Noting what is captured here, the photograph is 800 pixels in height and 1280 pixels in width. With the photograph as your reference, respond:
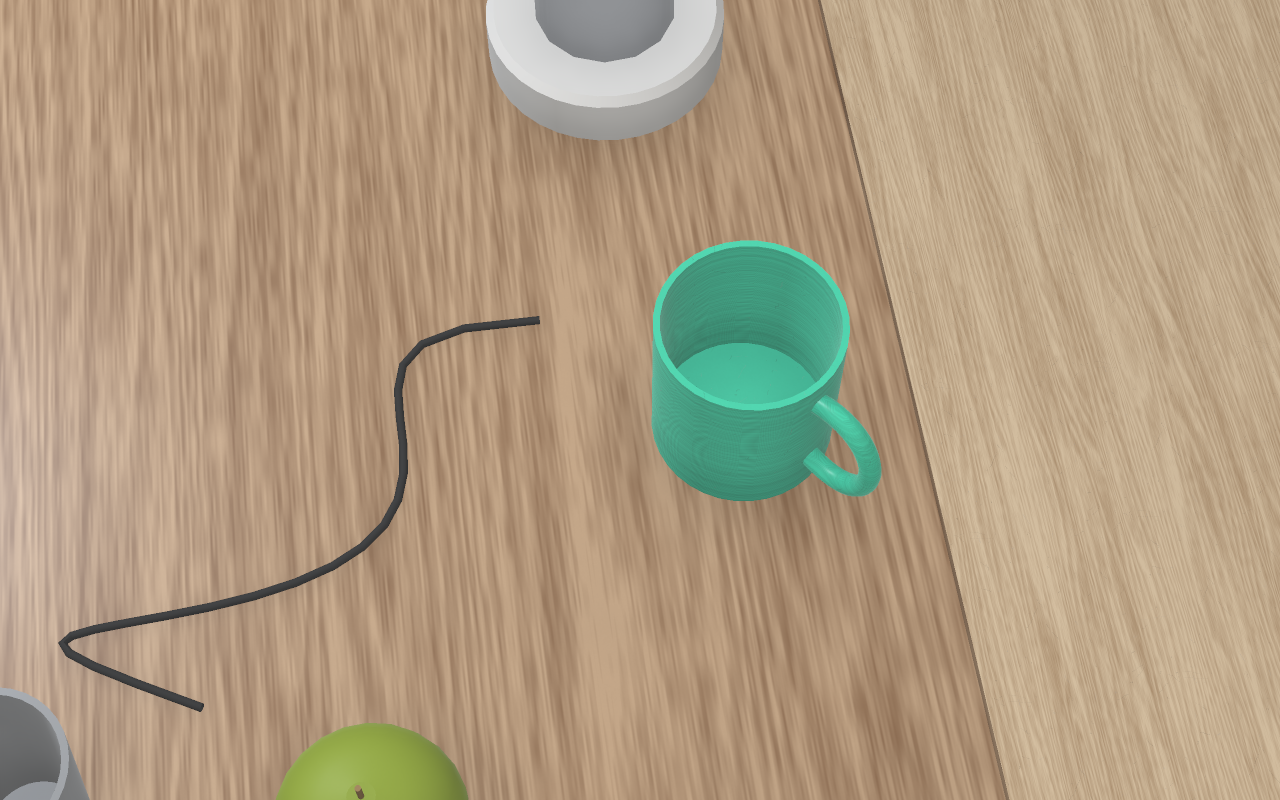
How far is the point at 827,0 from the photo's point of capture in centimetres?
204.9

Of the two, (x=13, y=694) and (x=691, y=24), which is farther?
(x=691, y=24)

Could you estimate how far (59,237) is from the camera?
3.165 feet

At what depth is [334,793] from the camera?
75.8 centimetres

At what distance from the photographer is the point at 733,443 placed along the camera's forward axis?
2.781ft

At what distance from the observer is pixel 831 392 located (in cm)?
84.4

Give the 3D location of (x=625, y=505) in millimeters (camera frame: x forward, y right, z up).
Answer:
(896, -7, -48)

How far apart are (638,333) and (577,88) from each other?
0.418ft

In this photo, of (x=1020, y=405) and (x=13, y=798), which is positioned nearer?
(x=13, y=798)

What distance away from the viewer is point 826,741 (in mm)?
843

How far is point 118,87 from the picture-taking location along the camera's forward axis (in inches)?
39.69

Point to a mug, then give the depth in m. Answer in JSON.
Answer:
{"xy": [754, 354], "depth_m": 0.929}

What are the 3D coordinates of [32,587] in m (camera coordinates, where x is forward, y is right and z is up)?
(0.877, -0.271, -0.084)

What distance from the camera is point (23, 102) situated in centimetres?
100.4

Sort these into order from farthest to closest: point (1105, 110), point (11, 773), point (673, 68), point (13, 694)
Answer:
point (1105, 110)
point (673, 68)
point (11, 773)
point (13, 694)

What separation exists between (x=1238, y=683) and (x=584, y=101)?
39.00 inches

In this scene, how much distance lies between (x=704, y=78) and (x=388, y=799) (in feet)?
1.35

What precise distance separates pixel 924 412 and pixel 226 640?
105.7 centimetres
